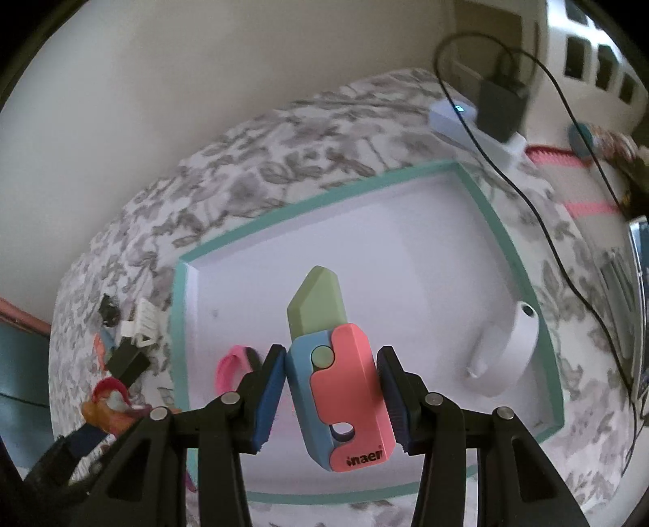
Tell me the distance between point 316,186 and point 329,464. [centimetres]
24.3 cm

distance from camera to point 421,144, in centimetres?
23.3 cm

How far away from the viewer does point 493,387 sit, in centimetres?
11.6 cm

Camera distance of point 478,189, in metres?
0.166 m

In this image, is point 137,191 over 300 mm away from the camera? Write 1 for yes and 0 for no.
1

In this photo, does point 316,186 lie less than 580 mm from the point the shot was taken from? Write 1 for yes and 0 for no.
1

